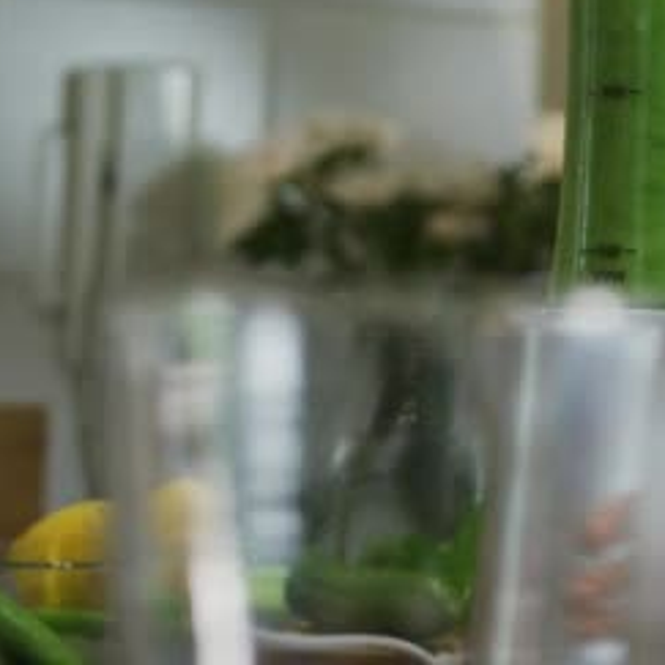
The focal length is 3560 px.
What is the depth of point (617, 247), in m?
1.607
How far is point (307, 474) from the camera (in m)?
1.244
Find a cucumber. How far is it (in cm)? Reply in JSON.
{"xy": [370, 600], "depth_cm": 135.5}
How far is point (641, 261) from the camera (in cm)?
160.3
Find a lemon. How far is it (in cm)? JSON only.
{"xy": [91, 545], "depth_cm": 138.6}
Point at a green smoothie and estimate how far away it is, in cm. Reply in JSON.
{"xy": [660, 108], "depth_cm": 163.1}
